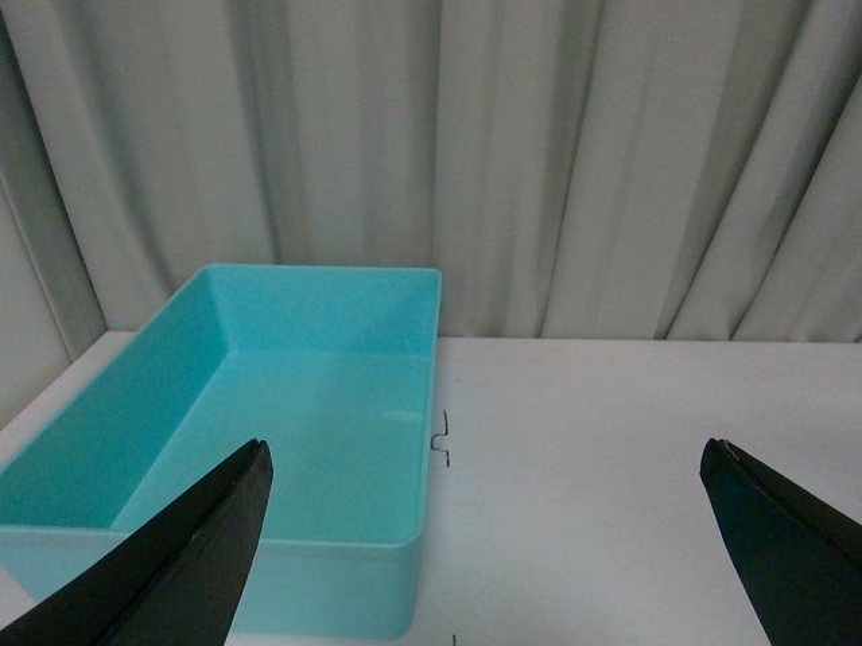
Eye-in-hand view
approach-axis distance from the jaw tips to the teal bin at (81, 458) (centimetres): 19.5
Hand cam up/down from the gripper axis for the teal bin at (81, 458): down
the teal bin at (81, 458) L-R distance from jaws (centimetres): left by 24.8
